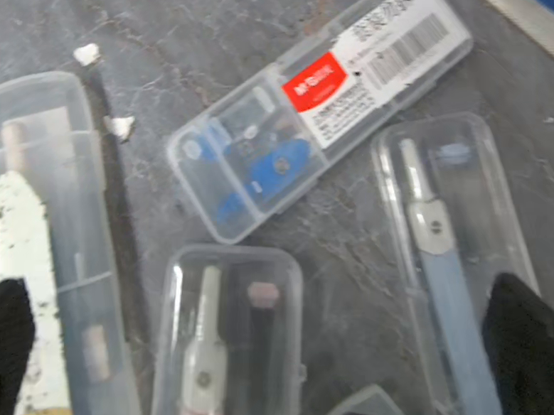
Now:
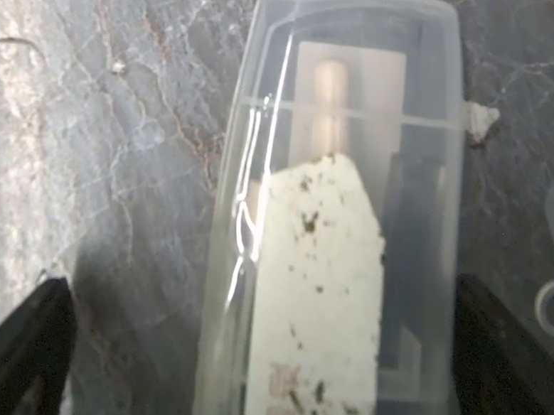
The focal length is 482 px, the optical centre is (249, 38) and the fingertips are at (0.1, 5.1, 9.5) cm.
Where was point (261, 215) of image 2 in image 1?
out of view
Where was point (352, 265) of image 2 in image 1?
[28, 226]
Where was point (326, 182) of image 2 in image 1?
[4, 188]
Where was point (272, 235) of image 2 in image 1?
out of view
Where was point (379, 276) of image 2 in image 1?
[44, 226]
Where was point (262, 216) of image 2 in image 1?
out of view
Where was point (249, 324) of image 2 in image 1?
out of view
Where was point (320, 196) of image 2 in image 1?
[2, 197]
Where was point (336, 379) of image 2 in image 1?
[30, 290]
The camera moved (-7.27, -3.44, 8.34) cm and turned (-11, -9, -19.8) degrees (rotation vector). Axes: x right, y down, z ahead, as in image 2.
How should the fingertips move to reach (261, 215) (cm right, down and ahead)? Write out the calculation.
Same point in image 1: out of view, so can't triangulate
Estimated depth ≈ 8.8 cm
Right of the camera ≈ 0.2 cm
Down from the camera ≈ 3.0 cm
From the fingertips = (right, down, depth) − fingertips = (0.2, 3.0, 8.8) − (0.1, 5.1, 9.5) = (0.1, -2.1, -0.7) cm
Between the fingers? no
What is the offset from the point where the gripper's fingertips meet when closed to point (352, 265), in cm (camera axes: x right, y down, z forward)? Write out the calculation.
Same point in image 1: (28, 226)
Lens distortion: small
Corrected for the turn = (28, 226) rotated by (11, 9, 19.8) degrees = (90, 55)
Shift in x = 90 − 352 = -262 px
Pixels from centre = 90 − 249 = -159 px
Depth = (focal length × move right − pixels from centre × move ahead) ÷ shift = (482 × (-7.27) − (-159) × 8.34) ÷ (-262) = (-3504.14 − (-1326.06)) ÷ (-262) = -2178.08 ÷ (-262) = 8.3 cm
Right of the camera ≈ 1.8 cm
Down from the camera ≈ 3.6 cm
From the fingertips = (right, down, depth) − fingertips = (1.8, 3.6, 8.3) − (0.1, 5.1, 9.5) = (1.7, -1.5, -1.2) cm
Between the fingers? no
